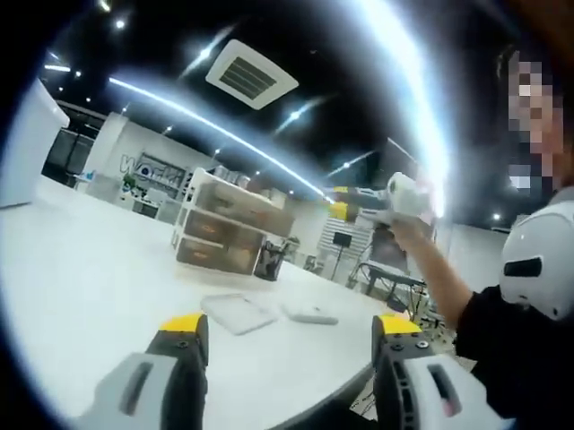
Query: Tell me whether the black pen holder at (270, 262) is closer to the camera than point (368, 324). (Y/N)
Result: N.
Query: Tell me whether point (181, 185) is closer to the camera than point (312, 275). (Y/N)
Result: N.
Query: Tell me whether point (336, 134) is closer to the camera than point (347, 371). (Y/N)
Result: N.
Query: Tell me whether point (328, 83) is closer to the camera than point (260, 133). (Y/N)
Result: Y.
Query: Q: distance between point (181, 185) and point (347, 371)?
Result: 5.33 m.
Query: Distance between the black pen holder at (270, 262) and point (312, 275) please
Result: 0.48 m.
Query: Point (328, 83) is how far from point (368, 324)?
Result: 2.44 m.
